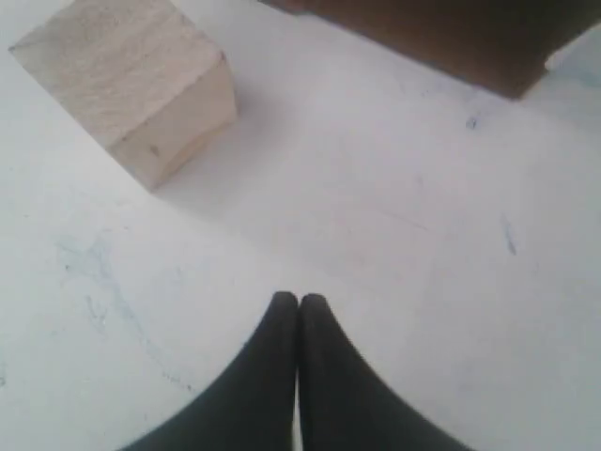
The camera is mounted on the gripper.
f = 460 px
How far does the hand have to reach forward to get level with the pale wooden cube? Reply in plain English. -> The approach depth from the fingertips to the pale wooden cube is about 9.0 cm.
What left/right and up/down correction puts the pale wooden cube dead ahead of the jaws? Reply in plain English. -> Relative to where the gripper currently aims, the pale wooden cube lies 6.5 cm left and 5.9 cm up.
